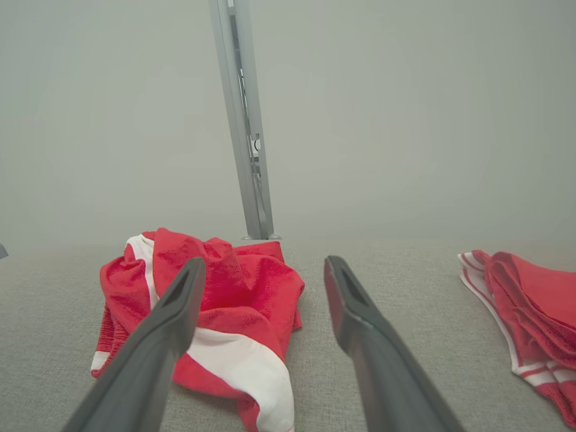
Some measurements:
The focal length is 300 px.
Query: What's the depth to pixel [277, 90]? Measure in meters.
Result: Approx. 0.653 m
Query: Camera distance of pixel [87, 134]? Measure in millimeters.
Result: Approx. 740 mm
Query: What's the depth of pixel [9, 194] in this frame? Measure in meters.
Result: Approx. 0.855 m
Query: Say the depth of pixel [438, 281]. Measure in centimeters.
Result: Approx. 33.0 cm
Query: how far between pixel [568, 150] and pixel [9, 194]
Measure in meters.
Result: Approx. 1.438 m
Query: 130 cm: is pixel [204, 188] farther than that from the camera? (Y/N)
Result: N
